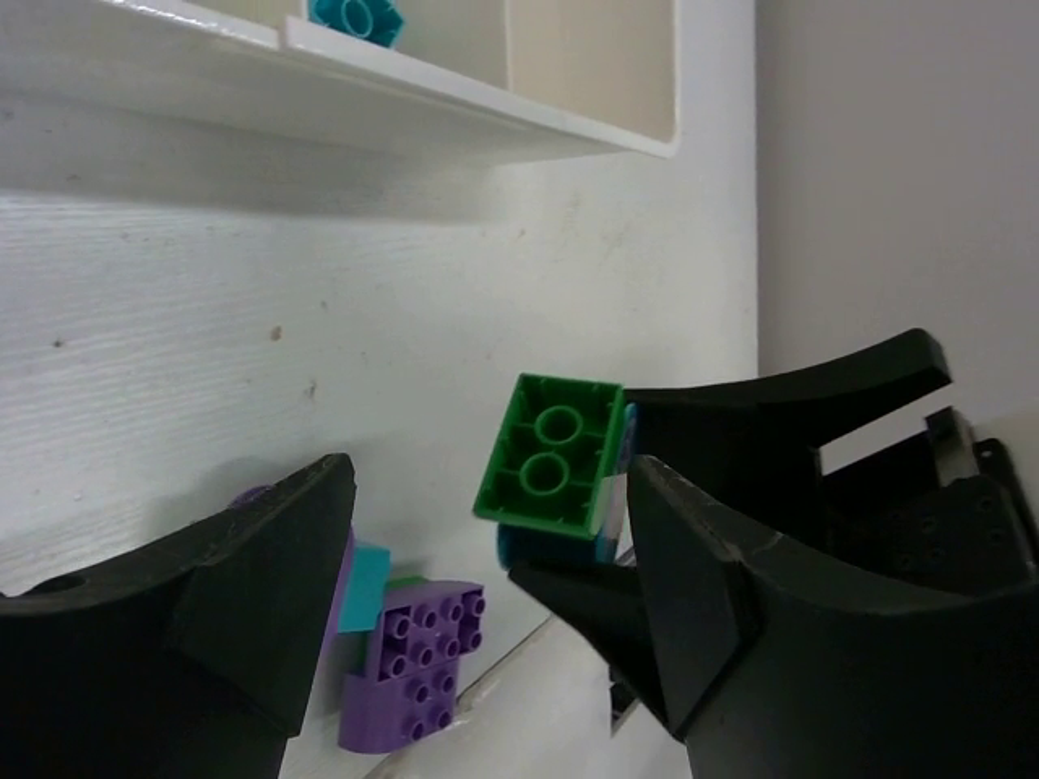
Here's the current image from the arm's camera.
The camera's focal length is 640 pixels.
[request] Give your best guess for how wide the green brick near [554, 455] is. Reply in plain English.
[reply] My estimate is 3.3 cm.
